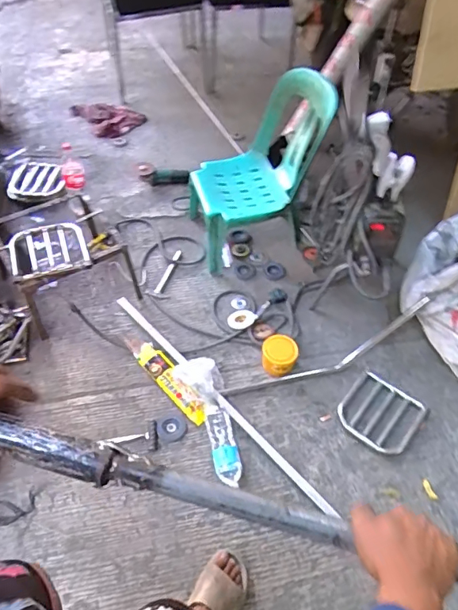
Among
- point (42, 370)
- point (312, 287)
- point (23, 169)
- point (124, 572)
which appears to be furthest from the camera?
point (23, 169)

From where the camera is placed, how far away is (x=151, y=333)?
5.871 feet

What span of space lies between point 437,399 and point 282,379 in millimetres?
531

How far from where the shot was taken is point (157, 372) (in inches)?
65.21

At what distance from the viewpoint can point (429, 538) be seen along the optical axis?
508 mm

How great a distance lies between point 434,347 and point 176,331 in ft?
3.085

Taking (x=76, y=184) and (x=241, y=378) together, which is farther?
(x=76, y=184)

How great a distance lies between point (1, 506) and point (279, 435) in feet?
2.809

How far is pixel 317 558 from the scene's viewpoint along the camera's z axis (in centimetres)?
132.0

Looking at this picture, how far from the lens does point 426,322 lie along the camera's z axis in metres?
1.738

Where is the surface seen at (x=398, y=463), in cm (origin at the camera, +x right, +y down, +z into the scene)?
(52.9, 49.2, 149.0)

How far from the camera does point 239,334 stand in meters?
1.759

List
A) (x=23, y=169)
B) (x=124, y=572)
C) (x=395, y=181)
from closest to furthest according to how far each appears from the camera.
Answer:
(x=124, y=572) < (x=395, y=181) < (x=23, y=169)

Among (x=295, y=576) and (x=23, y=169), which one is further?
(x=23, y=169)

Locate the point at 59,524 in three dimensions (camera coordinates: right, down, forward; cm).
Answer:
(-48.3, 62.8, 136.9)

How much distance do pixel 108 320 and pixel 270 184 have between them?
829 millimetres

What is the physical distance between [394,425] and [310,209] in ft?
3.105

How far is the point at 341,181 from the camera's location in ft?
5.364

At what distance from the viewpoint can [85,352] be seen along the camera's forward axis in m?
1.695

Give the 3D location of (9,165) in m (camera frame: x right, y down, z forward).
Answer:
(-1.069, -0.676, 2.329)

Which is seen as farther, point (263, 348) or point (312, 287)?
point (312, 287)

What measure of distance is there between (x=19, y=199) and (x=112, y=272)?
0.654 metres

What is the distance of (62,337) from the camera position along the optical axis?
1767 mm
